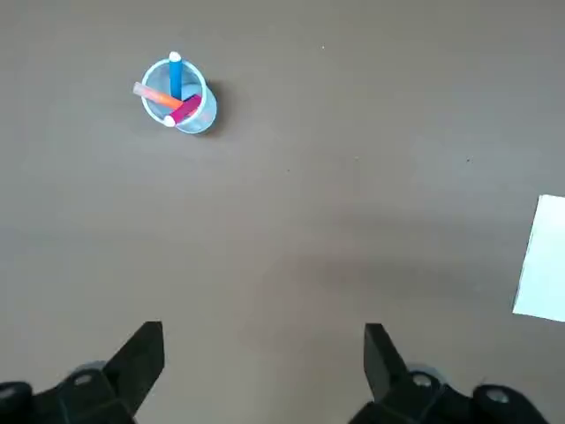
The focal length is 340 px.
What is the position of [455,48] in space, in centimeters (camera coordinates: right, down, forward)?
(27.9, -27.4, 55.0)

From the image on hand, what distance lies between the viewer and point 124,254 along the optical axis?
59.6 cm

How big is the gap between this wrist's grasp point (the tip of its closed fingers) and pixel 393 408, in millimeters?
83

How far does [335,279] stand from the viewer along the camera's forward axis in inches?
23.52

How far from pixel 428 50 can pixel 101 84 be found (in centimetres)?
54.0

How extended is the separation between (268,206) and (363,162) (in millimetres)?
174

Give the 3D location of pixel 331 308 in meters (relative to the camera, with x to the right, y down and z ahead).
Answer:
(0.084, 0.162, 0.604)

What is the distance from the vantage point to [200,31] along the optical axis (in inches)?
21.73

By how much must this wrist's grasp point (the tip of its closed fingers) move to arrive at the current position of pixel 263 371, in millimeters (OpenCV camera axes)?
(-29, 230, 463)

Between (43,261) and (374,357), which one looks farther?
(43,261)

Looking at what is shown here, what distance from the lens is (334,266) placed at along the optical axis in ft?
1.951

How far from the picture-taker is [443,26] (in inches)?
21.51

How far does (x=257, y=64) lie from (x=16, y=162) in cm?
44.3

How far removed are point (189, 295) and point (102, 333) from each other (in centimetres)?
17.6

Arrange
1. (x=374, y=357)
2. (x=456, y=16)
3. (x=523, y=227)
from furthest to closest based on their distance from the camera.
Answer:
1. (x=523, y=227)
2. (x=456, y=16)
3. (x=374, y=357)

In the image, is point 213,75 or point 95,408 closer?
point 95,408

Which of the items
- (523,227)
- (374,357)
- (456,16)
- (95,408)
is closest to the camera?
(95,408)

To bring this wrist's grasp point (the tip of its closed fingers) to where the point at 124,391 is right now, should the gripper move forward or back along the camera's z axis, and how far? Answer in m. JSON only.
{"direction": "back", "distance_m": 0.048}

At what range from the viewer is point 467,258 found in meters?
0.590

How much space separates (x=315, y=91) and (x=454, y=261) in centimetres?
37.4

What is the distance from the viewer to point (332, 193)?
58.0cm

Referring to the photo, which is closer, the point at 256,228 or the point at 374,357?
the point at 374,357

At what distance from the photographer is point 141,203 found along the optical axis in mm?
585

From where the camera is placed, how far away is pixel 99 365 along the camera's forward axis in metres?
0.112

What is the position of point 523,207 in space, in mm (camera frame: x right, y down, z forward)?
(409, -17, 578)

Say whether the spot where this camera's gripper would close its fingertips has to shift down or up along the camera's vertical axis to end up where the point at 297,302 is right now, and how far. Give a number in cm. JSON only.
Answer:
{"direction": "down", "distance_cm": 10.0}

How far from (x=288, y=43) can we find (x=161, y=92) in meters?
0.216
